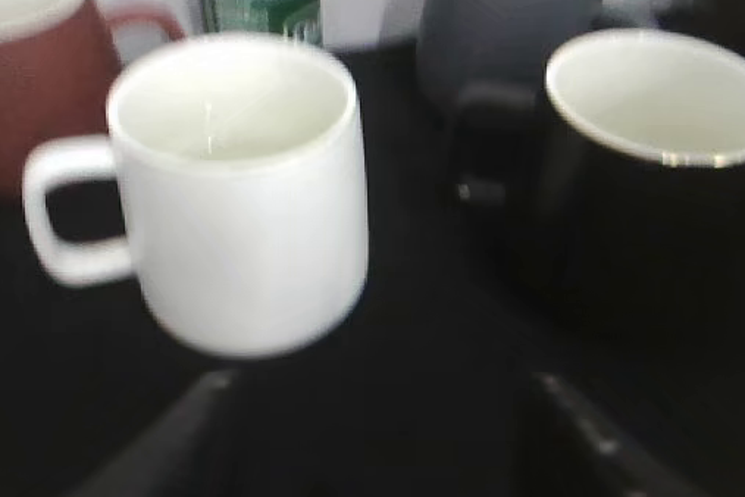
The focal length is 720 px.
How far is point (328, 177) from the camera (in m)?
0.228
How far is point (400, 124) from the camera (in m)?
0.371
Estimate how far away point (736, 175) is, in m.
0.234
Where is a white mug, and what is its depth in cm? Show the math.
Pixel: (278, 231)
Opposite edges: (24, 195), (365, 195)
Size in pixels = 365 − 24 = 341 px
Real size ≈ 11.2 cm
Distance from the camera = focal length × real size / size in pixels = 720 × 11.2 / 341 = 23.6 cm
